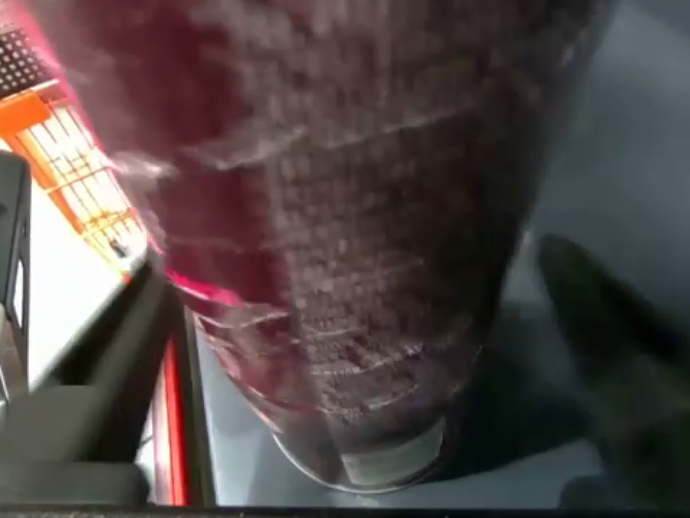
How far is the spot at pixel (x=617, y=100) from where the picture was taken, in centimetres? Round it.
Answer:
26 cm or so.
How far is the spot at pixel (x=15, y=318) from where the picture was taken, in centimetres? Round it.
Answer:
36 cm or so.
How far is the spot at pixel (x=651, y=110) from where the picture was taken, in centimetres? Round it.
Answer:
26 cm or so.
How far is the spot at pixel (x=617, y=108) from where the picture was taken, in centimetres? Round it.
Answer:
26 cm or so.
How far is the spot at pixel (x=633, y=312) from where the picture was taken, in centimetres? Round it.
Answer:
9 cm or so.
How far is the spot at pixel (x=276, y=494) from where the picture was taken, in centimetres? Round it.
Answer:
15 cm or so.
